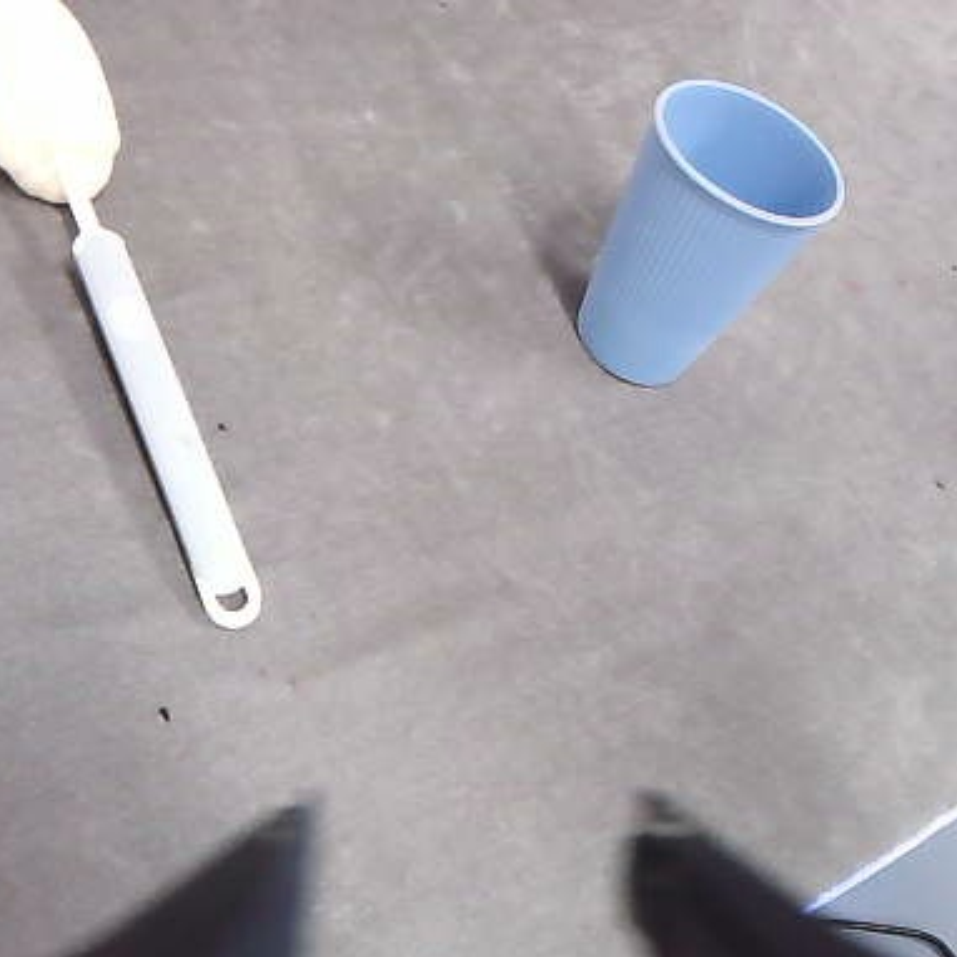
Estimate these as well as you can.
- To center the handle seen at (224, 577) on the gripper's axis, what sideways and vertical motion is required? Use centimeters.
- left 8.4 centimeters, then down 5.3 centimeters
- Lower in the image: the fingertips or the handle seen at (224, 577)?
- the fingertips
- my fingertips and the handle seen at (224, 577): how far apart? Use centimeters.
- 27.1 centimeters
